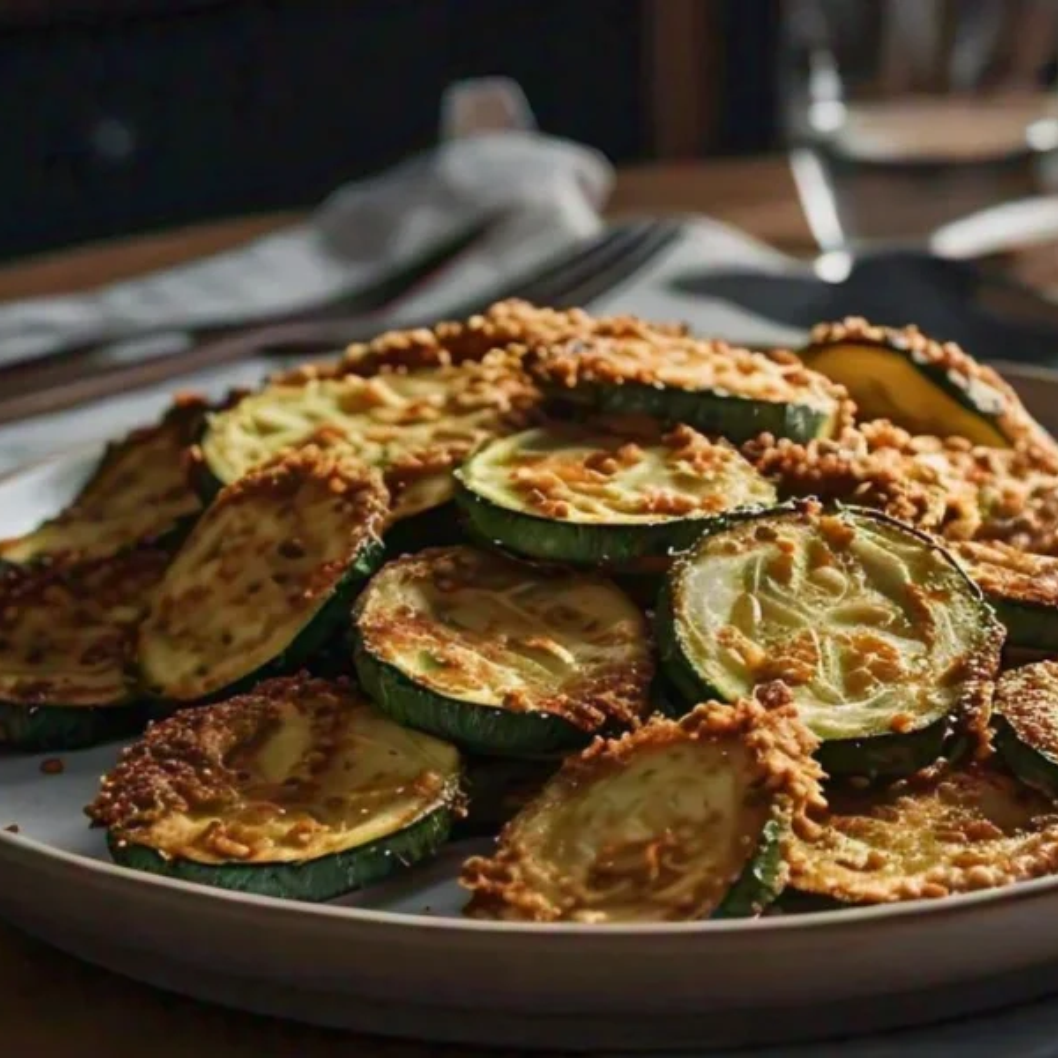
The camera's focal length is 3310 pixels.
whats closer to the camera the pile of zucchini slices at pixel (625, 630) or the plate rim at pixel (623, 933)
the plate rim
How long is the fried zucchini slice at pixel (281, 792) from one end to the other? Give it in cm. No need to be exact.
6cm
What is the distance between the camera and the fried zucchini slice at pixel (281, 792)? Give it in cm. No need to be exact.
53cm
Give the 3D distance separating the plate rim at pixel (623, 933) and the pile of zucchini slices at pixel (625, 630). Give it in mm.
103mm
